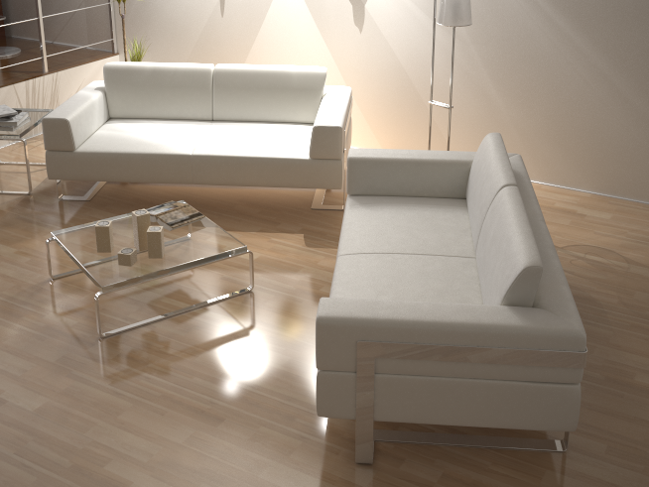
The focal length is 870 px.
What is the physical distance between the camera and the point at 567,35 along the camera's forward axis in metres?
5.18

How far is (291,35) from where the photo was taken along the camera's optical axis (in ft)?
20.2

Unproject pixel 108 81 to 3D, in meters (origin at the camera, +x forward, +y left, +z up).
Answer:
(5.55, 1.40, 1.05)

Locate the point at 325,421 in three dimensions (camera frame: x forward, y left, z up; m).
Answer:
(3.42, -0.01, -0.67)

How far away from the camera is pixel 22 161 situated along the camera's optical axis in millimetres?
6022

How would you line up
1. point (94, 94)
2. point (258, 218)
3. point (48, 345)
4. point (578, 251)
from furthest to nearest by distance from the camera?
point (94, 94) → point (258, 218) → point (578, 251) → point (48, 345)

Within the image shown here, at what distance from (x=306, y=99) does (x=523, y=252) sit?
8.86 feet

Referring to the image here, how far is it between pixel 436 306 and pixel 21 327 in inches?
80.0

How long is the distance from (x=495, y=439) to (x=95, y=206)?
2.98 meters

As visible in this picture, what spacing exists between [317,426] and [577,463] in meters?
0.95

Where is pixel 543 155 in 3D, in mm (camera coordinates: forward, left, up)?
(5555, -1404, 567)

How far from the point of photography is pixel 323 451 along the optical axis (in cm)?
326

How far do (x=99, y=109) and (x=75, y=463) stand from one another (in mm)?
2841

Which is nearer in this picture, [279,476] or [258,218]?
[279,476]

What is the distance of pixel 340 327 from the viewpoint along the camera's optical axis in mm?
2965

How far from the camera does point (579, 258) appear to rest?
466 centimetres

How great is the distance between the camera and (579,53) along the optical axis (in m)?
5.18

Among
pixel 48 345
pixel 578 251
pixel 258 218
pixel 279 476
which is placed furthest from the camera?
pixel 258 218

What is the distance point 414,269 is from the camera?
367cm

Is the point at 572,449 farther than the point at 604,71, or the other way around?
the point at 604,71

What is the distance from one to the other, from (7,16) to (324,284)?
4.83 meters

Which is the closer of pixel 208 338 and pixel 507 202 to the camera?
pixel 507 202

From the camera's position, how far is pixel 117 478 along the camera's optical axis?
10.3 feet
